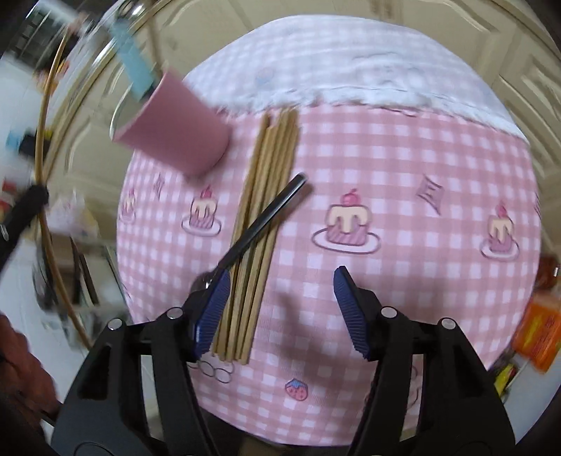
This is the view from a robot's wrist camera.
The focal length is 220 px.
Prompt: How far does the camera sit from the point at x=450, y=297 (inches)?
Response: Maybe 5.1 inches.

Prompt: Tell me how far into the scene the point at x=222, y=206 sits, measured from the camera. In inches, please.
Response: Around 8.3 inches.

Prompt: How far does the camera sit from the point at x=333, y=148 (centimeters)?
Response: 18.4 centimeters or so.

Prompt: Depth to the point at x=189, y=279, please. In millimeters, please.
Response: Somewhere near 208 millimeters.

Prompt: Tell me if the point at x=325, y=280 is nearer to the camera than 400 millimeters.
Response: Yes.

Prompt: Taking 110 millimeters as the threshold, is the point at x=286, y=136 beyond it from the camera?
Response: Yes.

